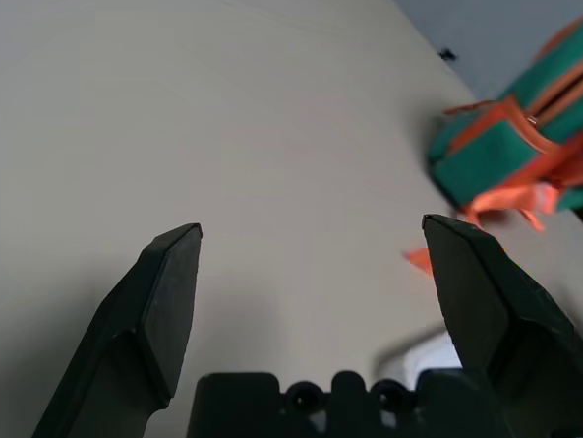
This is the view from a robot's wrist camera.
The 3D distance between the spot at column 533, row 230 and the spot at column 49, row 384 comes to 58.3 cm.
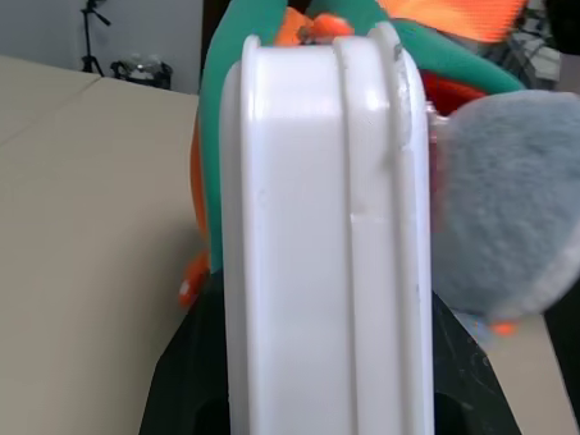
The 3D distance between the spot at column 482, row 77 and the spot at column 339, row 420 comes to 17.9 cm.
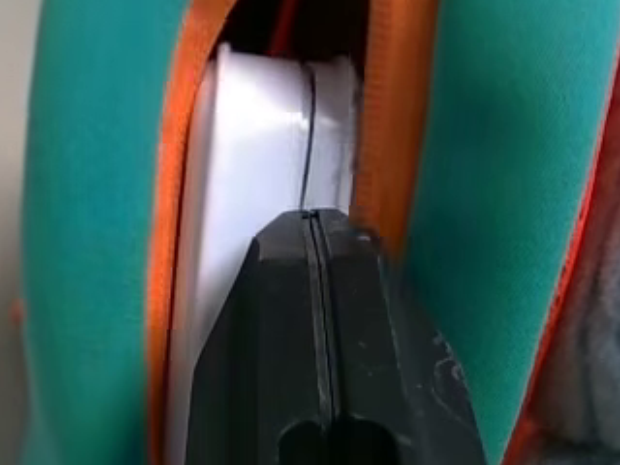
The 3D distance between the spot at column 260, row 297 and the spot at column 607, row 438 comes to 5.6 cm.
